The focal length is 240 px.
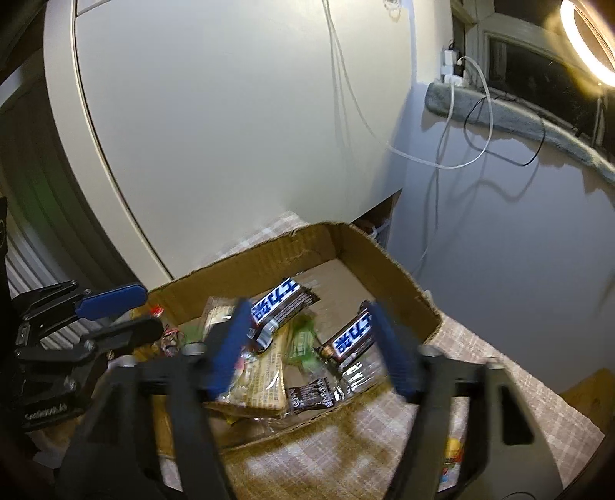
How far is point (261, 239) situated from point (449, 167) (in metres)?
0.49

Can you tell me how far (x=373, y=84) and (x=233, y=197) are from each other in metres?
0.34

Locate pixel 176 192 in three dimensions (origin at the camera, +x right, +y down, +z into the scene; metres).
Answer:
(-0.168, -0.064, 0.261)

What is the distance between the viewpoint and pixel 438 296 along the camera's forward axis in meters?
0.73

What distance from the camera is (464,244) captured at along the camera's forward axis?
22.35 inches

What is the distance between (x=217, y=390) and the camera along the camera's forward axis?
0.06 m

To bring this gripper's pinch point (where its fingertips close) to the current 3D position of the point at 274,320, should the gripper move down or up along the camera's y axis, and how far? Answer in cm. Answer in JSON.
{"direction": "down", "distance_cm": 2.6}

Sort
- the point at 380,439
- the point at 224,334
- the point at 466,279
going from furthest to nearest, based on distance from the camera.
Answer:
the point at 466,279 > the point at 380,439 > the point at 224,334

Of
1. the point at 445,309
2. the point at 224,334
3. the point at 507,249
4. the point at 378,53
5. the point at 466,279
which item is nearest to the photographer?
the point at 224,334

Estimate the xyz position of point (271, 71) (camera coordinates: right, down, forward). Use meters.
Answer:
(-0.051, -0.231, 0.254)

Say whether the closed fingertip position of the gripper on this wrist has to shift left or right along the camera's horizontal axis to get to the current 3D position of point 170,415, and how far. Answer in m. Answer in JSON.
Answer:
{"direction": "left", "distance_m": 0.039}

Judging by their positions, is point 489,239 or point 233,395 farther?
point 489,239

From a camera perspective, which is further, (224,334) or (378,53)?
(378,53)

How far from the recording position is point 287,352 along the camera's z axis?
0.20 m

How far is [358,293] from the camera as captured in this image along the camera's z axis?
258 mm

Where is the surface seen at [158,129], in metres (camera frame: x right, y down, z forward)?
(-0.172, -0.130, 0.206)

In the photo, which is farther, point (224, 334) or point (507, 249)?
point (507, 249)

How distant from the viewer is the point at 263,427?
0.16 meters

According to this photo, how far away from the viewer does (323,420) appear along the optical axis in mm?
165

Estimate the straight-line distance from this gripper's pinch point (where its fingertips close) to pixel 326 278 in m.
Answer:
0.15

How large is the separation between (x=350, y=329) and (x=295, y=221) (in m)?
0.20

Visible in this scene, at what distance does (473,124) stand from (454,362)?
0.55 meters

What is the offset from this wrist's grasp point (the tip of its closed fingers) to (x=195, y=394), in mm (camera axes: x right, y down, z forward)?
(-36, 9, -74)

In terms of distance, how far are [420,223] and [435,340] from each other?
1.752ft

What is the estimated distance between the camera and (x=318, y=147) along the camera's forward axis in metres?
0.38

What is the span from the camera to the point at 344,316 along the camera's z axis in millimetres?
237

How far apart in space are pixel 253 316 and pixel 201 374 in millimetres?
120
